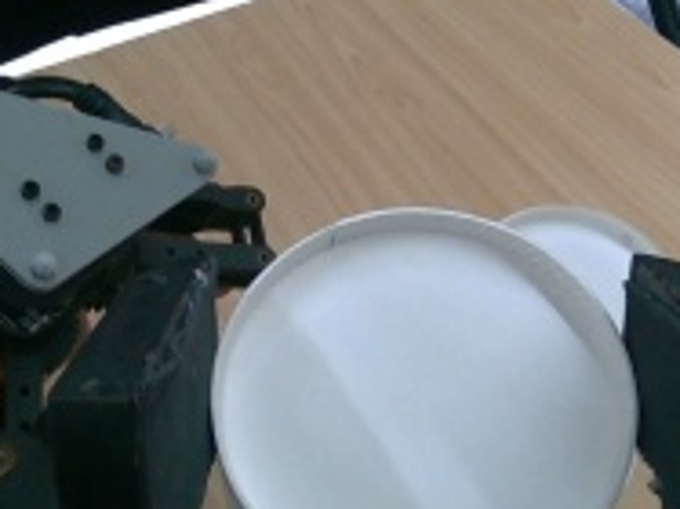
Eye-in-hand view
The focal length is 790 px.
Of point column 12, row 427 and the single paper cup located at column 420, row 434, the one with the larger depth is point column 12, row 427.
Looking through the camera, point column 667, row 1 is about 147.7 centimeters away.
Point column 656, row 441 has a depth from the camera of 9.0 centimeters.
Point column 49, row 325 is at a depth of 23.4 centimeters.
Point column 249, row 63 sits 56.2 centimeters from the camera.
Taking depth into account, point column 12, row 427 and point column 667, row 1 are 152.8 centimeters apart.
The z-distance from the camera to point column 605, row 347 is 9.2 centimeters.
